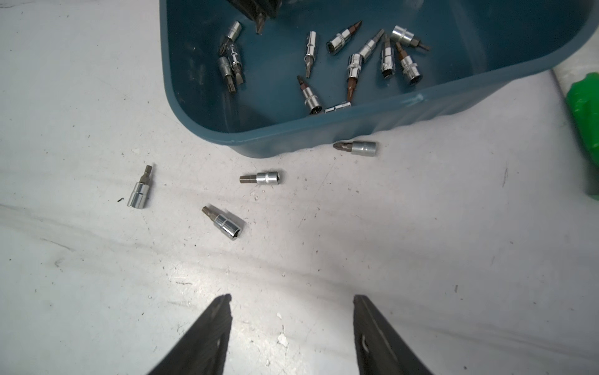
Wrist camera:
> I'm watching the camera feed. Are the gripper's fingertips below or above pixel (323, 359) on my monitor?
above
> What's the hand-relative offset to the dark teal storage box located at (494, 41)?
right 0.155 metres; up 0.110 metres; forward 0.132 metres
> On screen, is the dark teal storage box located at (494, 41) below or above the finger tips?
above
